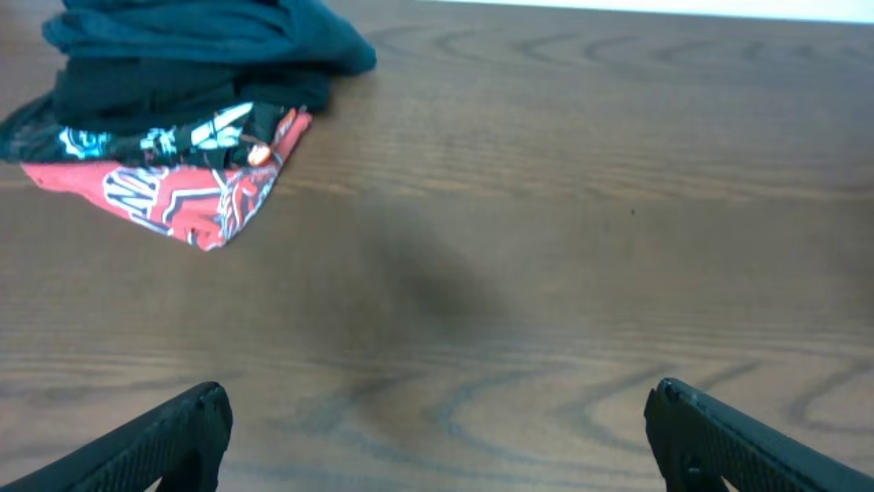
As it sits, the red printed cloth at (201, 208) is 1.7 inches tall.
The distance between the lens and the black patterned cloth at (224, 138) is 15.5 inches.
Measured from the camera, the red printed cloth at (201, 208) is 15.8 inches away.
